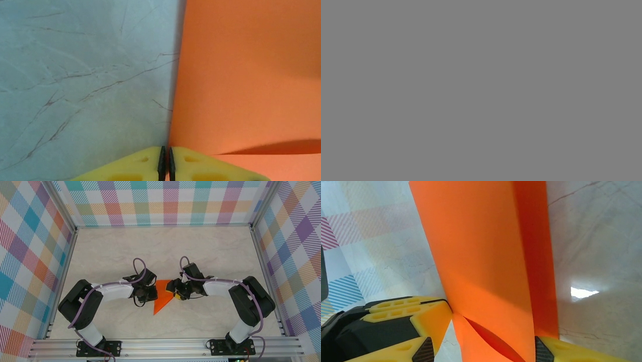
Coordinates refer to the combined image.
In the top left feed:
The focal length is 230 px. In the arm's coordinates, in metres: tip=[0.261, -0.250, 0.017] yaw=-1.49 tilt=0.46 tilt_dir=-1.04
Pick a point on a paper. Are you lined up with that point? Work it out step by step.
Paper: pixel (262, 47)
Where the gripper would land: (165, 156)
Offset right in the image ≈ 0.044 m
Offset up in the image ≈ 0.042 m
Image right, in the arm's axes = (cos(yaw), sin(yaw)) = (cos(-1.49), sin(-1.49)) = (0.081, -0.997)
Image up, in the arm's axes = (-sin(yaw), cos(yaw)) = (0.997, 0.081)
Move = offset right × image right + offset up × image up = 0.044 × (0.081, -0.997) + 0.042 × (0.997, 0.081) = (0.045, -0.040) m
New position = tip + move = (0.261, -0.250) + (0.045, -0.040) = (0.306, -0.290) m
Distance to move = √(0.045² + (-0.040)²) = 0.060 m
Lined up (within 0.02 m)? 0.060 ≥ 0.02, so no
